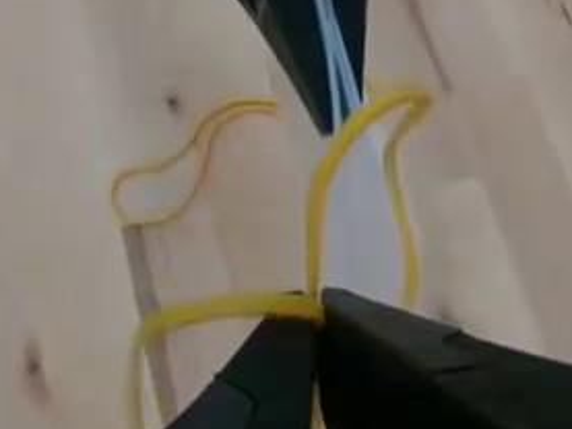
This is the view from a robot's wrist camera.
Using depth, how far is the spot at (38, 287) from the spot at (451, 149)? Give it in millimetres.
About 211mm.

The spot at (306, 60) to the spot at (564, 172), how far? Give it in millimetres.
About 219mm.

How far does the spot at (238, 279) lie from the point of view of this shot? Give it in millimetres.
About 313mm.

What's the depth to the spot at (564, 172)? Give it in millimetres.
About 342mm.

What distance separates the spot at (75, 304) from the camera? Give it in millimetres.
About 303mm.

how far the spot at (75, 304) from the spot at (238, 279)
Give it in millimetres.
About 76mm.

